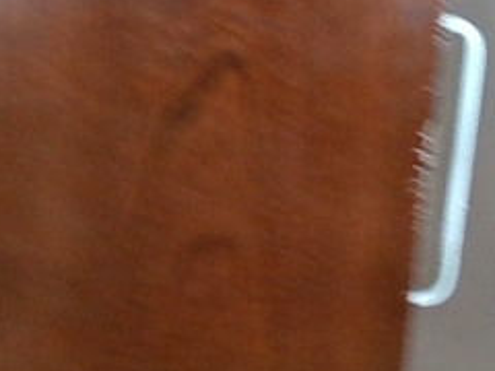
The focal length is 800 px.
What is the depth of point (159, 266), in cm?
39.9
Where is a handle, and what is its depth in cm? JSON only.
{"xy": [436, 291], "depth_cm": 64.3}
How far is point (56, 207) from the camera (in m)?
0.387
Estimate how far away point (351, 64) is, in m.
0.380
